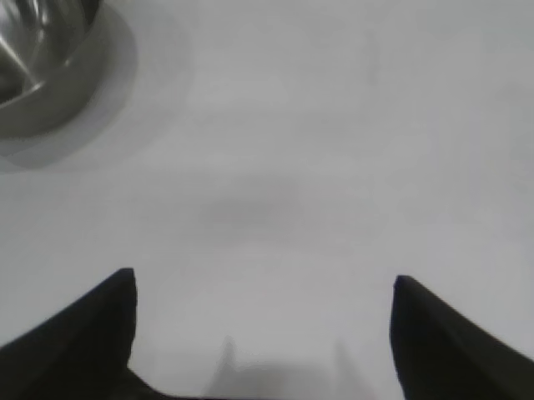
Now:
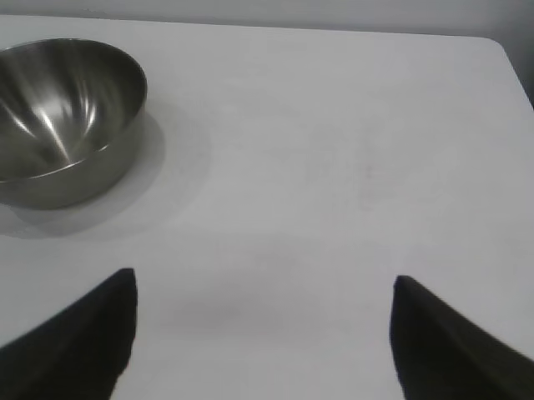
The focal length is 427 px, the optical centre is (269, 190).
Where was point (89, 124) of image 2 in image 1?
[43, 28]
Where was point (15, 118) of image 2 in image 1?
out of view
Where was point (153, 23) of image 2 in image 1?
out of view
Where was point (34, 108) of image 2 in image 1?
out of view
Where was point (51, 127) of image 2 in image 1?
out of view
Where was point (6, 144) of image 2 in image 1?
out of view
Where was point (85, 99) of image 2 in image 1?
out of view
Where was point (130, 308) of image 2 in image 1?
on the gripper
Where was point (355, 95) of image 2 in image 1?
out of view
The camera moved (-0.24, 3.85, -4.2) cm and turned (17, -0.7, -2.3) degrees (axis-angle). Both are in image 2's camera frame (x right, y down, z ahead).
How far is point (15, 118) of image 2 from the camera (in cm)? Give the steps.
In image 1: out of view, so can't triangulate
Depth by eye ≈ 45.4 cm
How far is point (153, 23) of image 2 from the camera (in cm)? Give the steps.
In image 1: out of view, so can't triangulate
Depth by eye ≈ 68.3 cm
